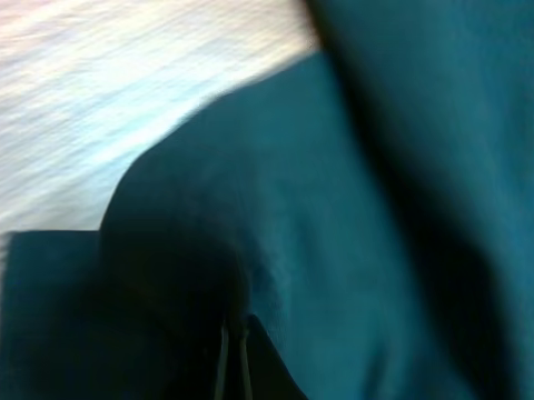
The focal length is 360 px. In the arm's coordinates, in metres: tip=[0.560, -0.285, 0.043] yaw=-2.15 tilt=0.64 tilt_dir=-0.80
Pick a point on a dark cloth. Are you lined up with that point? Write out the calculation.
Dark cloth: at (372, 183)
Going straight down, the gripper lands at: (216, 309)
Offset right in the picture ≈ 0.061 m
Offset up in the picture ≈ 0.049 m
Picture right, in the arm's axes = (cos(yaw), sin(yaw)) = (cos(-2.15), sin(-2.15)) = (-0.547, -0.837)
Picture up, in the arm's axes = (-sin(yaw), cos(yaw)) = (0.837, -0.547)
Move = offset right · picture right + offset up · picture up = 0.061 · (-0.547, -0.837) + 0.049 · (0.837, -0.547) = (0.008, -0.078) m
Target = tip + move = (0.560, -0.285) + (0.008, -0.078) = (0.568, -0.363) m
Length of the move = √(0.008² + (-0.078)²) = 0.078 m
Lined up (within 0.02 m)? 0.078 ≥ 0.02, so no
